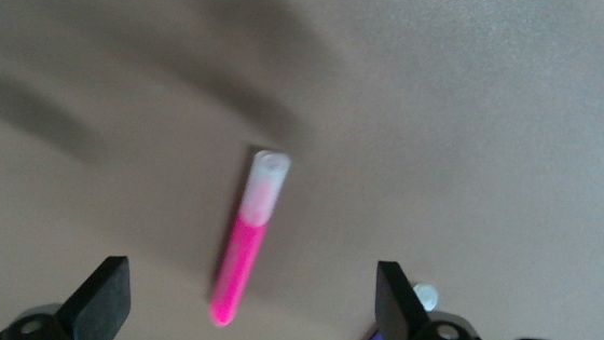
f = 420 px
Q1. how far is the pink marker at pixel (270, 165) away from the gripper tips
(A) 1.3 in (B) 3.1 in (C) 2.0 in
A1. C

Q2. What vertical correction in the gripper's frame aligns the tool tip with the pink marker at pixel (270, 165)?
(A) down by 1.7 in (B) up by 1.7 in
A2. B

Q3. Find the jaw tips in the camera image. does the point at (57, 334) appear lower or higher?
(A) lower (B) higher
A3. A

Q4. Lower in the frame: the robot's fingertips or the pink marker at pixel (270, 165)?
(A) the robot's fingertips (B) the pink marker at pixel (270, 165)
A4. A

